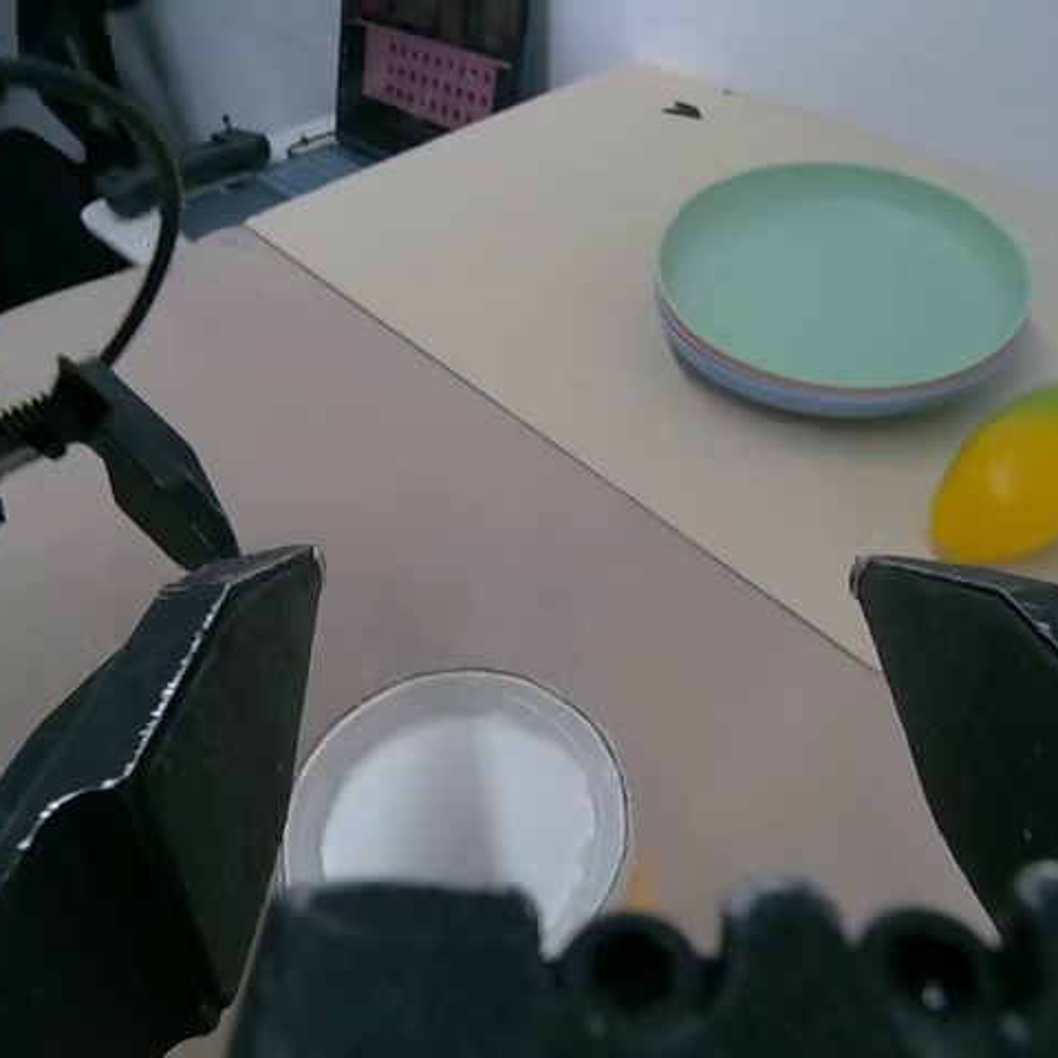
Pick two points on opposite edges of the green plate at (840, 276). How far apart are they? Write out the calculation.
Actual size ≈ 19.3 cm
Edges: (663, 251), (1027, 303)
Apparent size = sqrt((1027 - 663)^2 + (303 - 251)^2) = 368 px
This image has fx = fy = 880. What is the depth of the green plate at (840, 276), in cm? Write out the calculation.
Distance from the camera = focal length * actual size / apparent size = 880 * 19.3 / 368 = 46.2 cm
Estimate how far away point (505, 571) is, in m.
0.40
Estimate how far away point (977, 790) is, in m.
0.08
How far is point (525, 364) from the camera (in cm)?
49.8
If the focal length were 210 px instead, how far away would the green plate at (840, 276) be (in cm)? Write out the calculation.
Distance from the camera = focal length * actual size / apparent size = 210 * 19.3 / 368 = 11.0 cm
